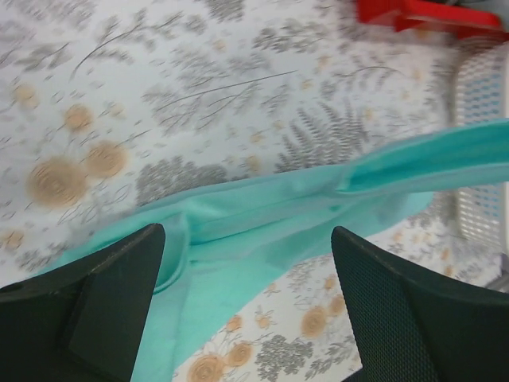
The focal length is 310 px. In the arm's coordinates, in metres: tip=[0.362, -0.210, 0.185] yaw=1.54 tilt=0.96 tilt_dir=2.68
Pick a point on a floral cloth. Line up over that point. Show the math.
Floral cloth: pixel (137, 103)
Spot straight below the gripper: (168, 210)
Gap right in the picture ≈ -0.018 m
Gap up in the picture ≈ 0.091 m
Picture right, in the arm's axes = (cos(yaw), sin(yaw)) = (cos(1.54), sin(1.54)) = (0.031, 1.000)
Picture up, in the arm's axes = (-sin(yaw), cos(yaw)) = (-1.000, 0.031)
Move = gap right * picture right + gap up * picture up = -0.018 * (0.031, 1.000) + 0.091 * (-1.000, 0.031) = (-0.092, -0.015) m
Target = tip + move = (0.362, -0.210) + (-0.092, -0.015) = (0.270, -0.225) m
Length of the move = sqrt((-0.092)^2 + (-0.015)^2) = 0.093 m
Lined up to begin with (within 0.02 m)? 0.093 >= 0.02, so no
